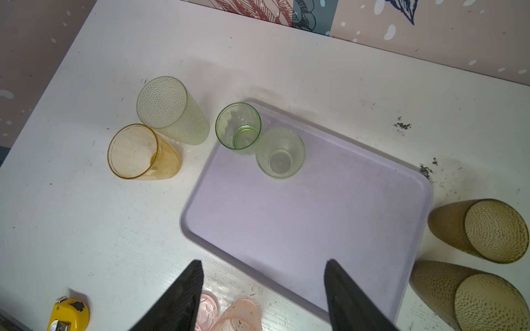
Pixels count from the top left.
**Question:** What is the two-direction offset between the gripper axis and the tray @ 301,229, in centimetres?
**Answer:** Shift 6.7 cm right and 15.7 cm down.

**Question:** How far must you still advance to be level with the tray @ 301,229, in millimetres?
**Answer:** About 179 mm.

